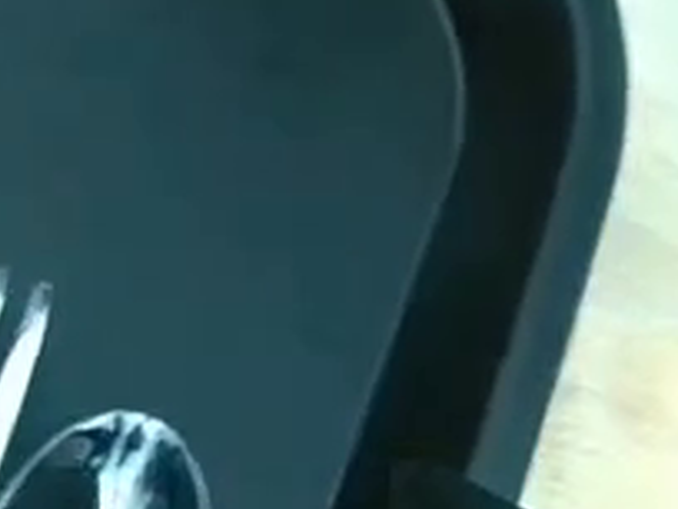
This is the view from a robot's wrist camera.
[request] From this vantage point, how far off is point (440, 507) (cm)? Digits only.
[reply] 9.4
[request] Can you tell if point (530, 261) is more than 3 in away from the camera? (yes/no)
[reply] Yes.
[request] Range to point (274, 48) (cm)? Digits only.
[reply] 19.6
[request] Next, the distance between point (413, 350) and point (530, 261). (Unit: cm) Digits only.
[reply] 2.4
